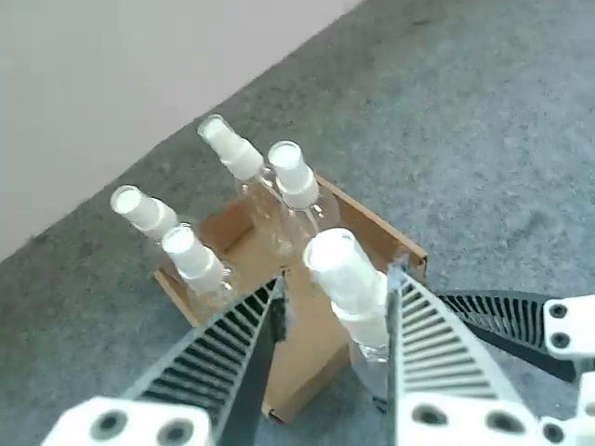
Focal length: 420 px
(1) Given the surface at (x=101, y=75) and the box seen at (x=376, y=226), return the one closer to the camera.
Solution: the box seen at (x=376, y=226)
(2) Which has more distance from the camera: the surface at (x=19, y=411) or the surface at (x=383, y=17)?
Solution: the surface at (x=383, y=17)
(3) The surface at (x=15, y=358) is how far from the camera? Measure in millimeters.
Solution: 380 millimeters
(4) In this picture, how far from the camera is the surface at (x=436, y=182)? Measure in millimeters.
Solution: 372 millimeters
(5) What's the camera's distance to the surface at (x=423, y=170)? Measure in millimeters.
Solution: 383 millimeters
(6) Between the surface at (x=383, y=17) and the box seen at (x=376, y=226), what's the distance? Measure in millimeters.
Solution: 337 millimeters
